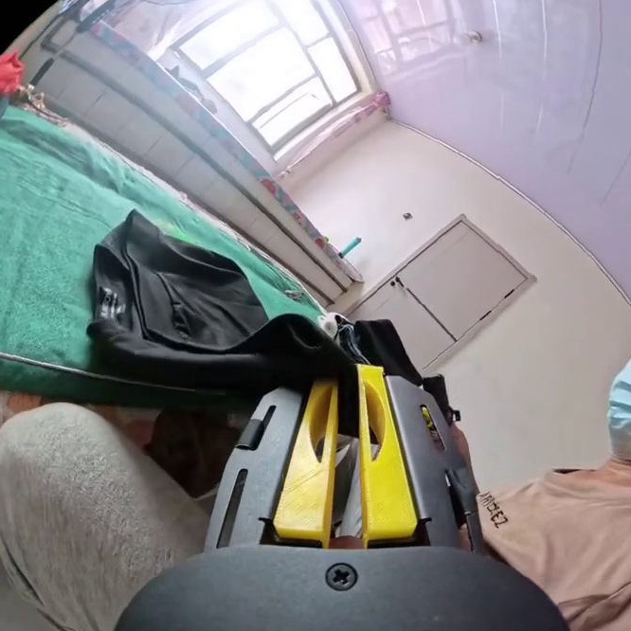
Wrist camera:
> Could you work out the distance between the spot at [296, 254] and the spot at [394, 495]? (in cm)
246.7 cm
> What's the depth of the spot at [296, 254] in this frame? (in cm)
244.1 cm
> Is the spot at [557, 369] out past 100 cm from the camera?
Yes
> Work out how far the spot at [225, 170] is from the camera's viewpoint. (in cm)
157.6 cm
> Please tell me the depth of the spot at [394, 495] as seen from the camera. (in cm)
5.9 cm
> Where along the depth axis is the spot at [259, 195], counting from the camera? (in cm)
184.1 cm
